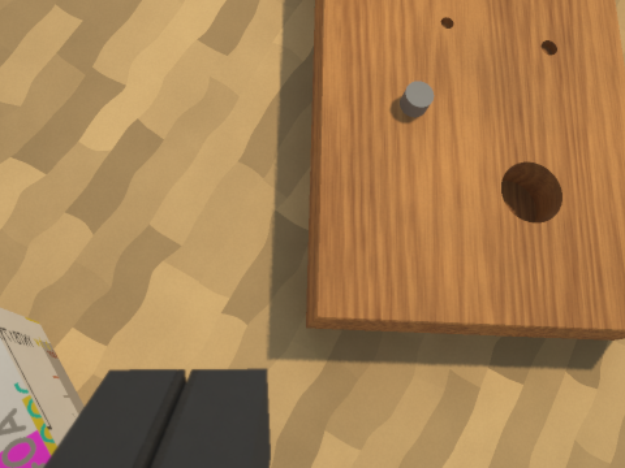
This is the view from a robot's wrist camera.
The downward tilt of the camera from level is 73 deg.
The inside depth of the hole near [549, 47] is 4 millimetres.
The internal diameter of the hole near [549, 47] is 6 millimetres.
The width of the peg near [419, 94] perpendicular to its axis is 10 millimetres.
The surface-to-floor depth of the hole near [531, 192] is 18 millimetres.
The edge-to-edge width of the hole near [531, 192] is 23 millimetres.
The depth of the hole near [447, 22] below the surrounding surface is 3 millimetres.
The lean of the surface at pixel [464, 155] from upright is 90 deg.
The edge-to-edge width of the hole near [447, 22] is 5 millimetres.
